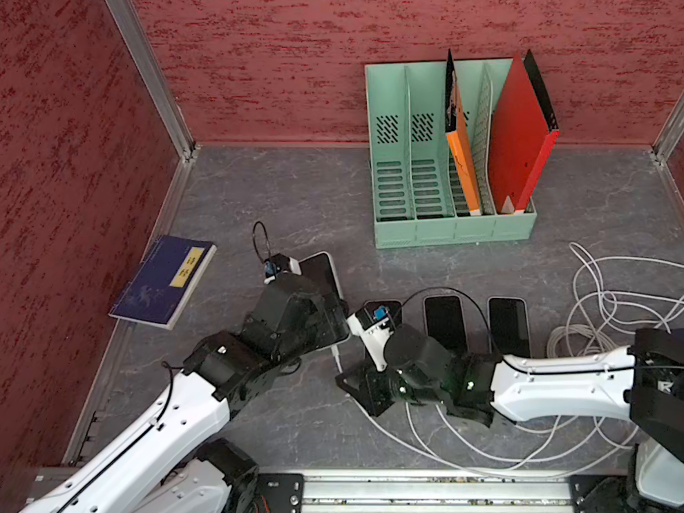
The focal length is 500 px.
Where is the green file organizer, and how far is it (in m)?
(419, 200), 1.128 m
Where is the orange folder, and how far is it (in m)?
(455, 130), 0.829 m
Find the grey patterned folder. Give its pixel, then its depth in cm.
(485, 92), 104.9 cm
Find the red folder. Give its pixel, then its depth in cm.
(519, 162), 92.5 cm
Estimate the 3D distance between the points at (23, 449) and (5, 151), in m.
0.44
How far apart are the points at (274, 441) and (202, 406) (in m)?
0.36
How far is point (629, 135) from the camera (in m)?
1.25
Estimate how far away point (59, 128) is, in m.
0.82
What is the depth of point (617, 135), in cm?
125.1
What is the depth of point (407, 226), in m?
0.99
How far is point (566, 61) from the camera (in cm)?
108.2
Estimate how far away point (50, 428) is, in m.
0.81
